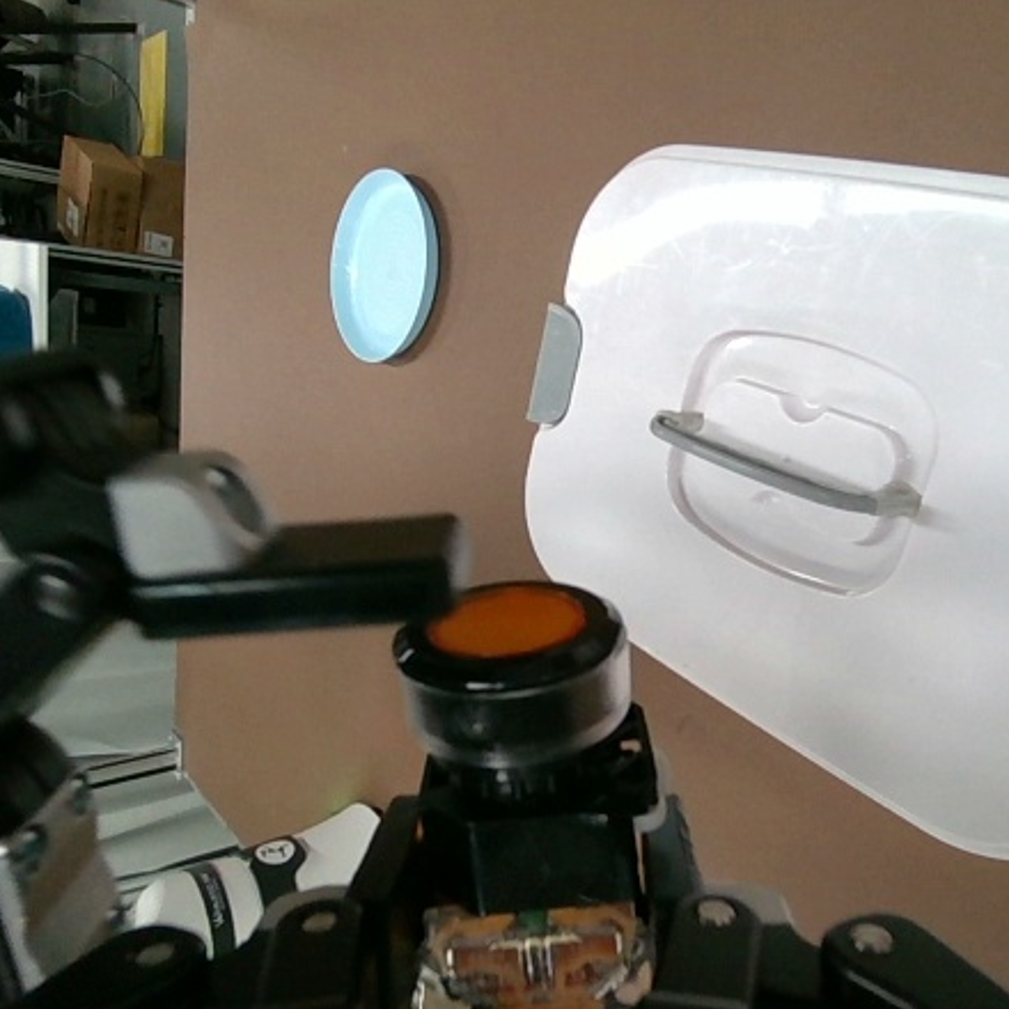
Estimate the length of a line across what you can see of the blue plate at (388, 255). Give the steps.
Real size ≈ 18.3 cm
Edges: (385, 170), (385, 358)
Size in the image = 358 - 170 = 188 px
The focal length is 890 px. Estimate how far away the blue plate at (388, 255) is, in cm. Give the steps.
Depth = focal length × real size / size in the image = 890 × 18.3 / 188 = 86.6 cm
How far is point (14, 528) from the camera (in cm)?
14.4
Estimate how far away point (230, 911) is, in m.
0.802
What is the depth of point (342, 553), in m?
0.143
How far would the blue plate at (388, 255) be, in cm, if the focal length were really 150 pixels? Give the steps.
Depth = focal length × real size / size in the image = 150 × 18.3 / 188 = 14.6 cm
